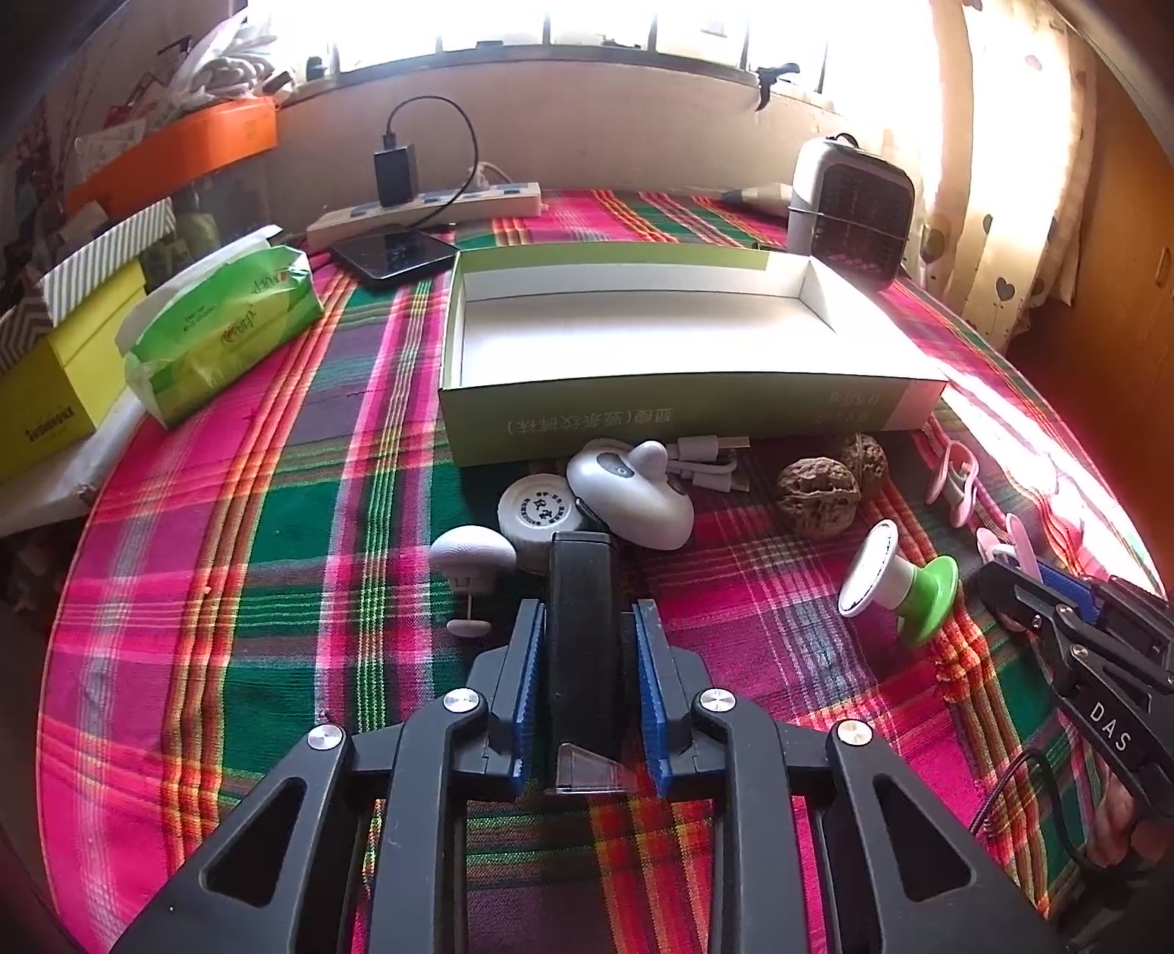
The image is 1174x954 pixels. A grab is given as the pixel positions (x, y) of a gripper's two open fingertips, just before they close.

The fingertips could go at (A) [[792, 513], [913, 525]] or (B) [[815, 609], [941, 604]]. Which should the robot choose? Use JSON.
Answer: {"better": "B", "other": "misses"}

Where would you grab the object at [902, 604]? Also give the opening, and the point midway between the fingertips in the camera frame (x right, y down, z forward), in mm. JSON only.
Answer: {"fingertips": [[795, 550], [959, 646]], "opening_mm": 75, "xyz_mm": [100, 34, 126]}

